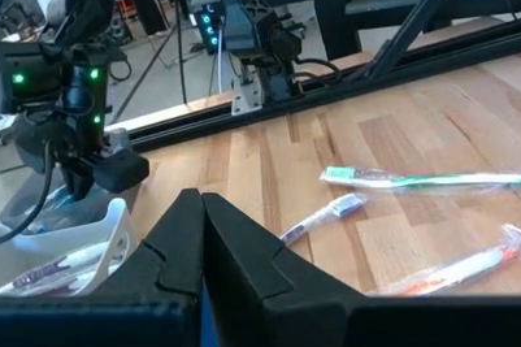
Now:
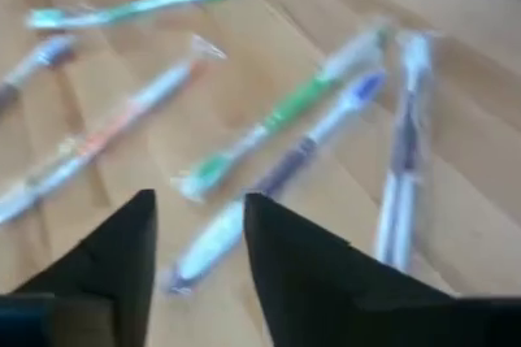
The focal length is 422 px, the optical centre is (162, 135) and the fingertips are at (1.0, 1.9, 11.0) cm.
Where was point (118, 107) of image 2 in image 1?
[415, 275]
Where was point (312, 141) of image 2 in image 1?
out of view
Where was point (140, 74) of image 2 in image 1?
[439, 247]
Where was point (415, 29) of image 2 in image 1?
out of view
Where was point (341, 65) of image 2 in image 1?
out of view
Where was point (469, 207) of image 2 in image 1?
out of view
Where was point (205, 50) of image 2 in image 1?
out of view
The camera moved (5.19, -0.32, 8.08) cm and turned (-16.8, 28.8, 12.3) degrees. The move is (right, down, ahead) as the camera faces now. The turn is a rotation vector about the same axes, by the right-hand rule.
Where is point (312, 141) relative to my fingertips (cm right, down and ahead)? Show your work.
In image 1: out of view, so can't triangulate
Depth by eye ≈ 25.1 cm
Right of the camera = (x − centre x) × depth ÷ focal length = (312 − 162) × 25.1 ÷ 422 = 8.9 cm
Down from the camera = (y − centre y) × depth ÷ focal length = (141 − 135) × 25.1 ÷ 422 = 0.4 cm
From the fingertips = (right, down, depth) − fingertips = (8.9, 0.4, 25.1) − (1.0, 1.9, 11.0) = (7.9, -1.5, 14.1) cm
Between the fingers? no
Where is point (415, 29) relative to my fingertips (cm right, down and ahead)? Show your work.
In image 1: out of view, so can't triangulate
Depth by eye ≈ 29.2 cm
Right of the camera ≈ 17.7 cm
Down from the camera ≈ -7.4 cm
From the fingertips = (right, down, depth) − fingertips = (17.7, -7.4, 29.2) − (1.0, 1.9, 11.0) = (16.7, -9.3, 18.2) cm
Between the fingers? no
